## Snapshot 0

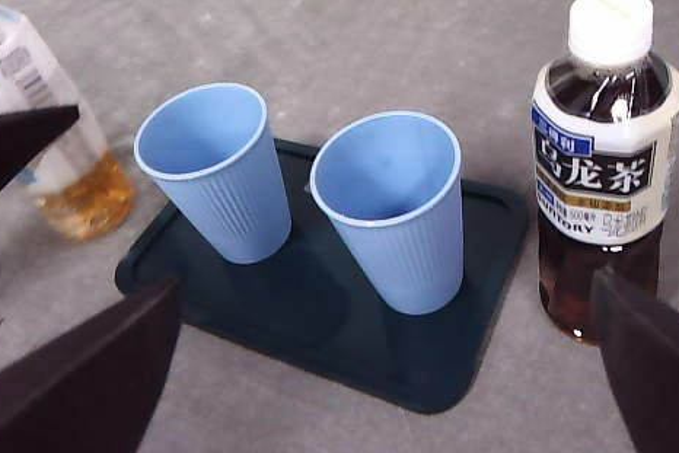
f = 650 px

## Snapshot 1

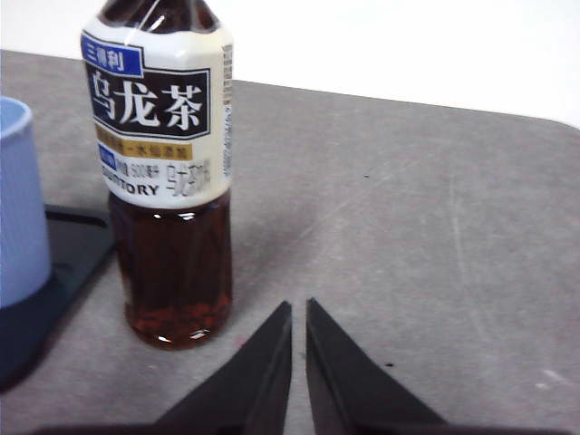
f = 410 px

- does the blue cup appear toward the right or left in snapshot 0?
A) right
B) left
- B
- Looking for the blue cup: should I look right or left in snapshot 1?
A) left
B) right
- A
